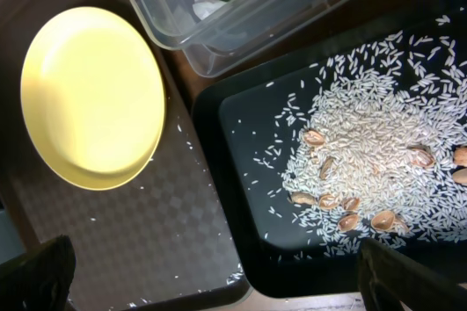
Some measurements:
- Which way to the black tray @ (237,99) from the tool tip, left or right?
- For the black tray @ (237,99), it's right.
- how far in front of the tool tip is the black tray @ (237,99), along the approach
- Around 18.4 centimeters forward.
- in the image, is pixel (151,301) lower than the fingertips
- Yes.
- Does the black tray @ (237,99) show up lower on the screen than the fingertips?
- No.
